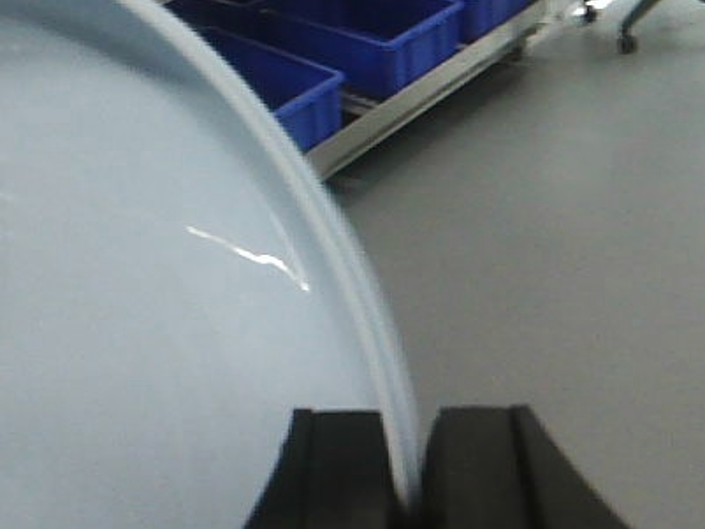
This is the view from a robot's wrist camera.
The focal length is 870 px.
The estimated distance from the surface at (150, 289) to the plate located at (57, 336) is 2.2 centimeters.
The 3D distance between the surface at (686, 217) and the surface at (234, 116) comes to 187.7 centimeters.
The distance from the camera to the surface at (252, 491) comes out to 15.5 centimeters.
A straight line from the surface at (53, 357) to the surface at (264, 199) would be 6.1 centimeters long.
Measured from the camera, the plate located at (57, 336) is 18.2 centimeters away.
